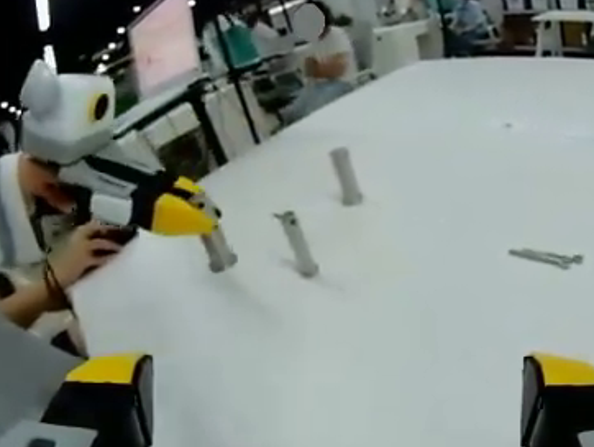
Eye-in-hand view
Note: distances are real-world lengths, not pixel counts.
how far is it point column 481, row 313 to point column 109, row 235
A rough figure will do.
52 cm
how far is it point column 245, row 385 to point column 205, row 198
A rough figure will do.
15 cm
how far is it point column 338, row 158 to point column 230, row 242
A rough figure will do.
16 cm
Camera distance of point column 245, row 385? A rough figure will do.
23 cm
Which object, point column 230, row 242 or point column 481, row 313, has more distance to the camera?
point column 230, row 242
which is deeper point column 338, row 158 or point column 205, row 198
point column 338, row 158
Point column 289, row 317 — depth? A rough figure will do.
27 cm
For this image, determine the depth of point column 109, row 235. A rough figure will do.
50 cm
